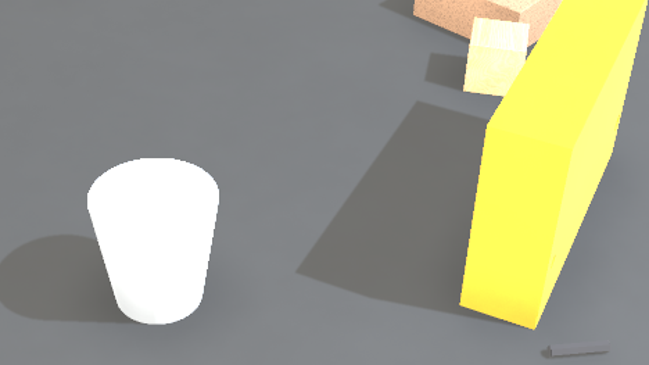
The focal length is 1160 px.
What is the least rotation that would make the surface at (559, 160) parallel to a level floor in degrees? 90°
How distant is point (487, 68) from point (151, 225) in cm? 31cm
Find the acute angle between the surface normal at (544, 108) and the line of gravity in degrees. 0°
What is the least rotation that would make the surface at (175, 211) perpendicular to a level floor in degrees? 9°
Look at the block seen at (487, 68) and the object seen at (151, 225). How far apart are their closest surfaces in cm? 28cm
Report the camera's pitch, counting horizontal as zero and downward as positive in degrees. 38°
